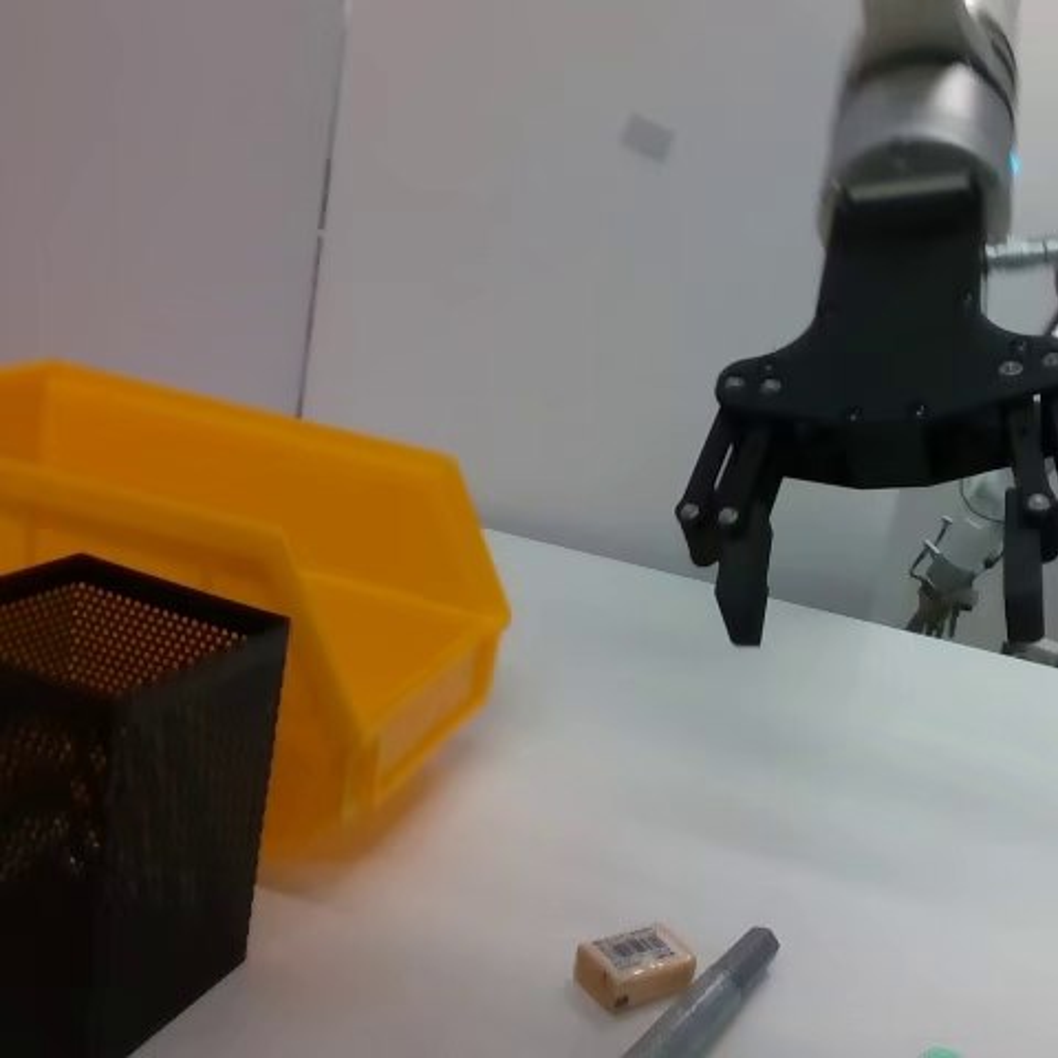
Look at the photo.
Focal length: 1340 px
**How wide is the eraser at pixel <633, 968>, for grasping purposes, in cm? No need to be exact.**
2

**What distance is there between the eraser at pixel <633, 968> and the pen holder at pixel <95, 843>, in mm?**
165

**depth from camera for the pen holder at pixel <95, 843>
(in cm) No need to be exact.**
32

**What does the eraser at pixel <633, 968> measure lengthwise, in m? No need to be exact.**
0.04

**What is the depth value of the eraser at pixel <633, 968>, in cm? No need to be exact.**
41

